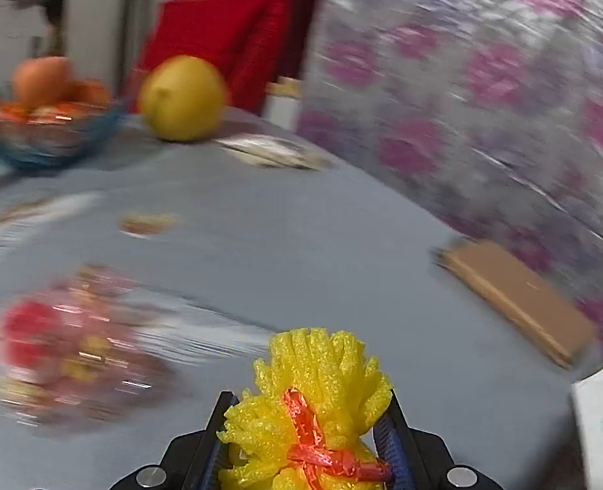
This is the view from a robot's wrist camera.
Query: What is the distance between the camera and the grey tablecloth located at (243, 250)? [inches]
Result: 14.1 inches.
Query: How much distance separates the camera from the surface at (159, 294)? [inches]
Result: 11.3 inches.
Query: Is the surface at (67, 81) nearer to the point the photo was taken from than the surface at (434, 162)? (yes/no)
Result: Yes.
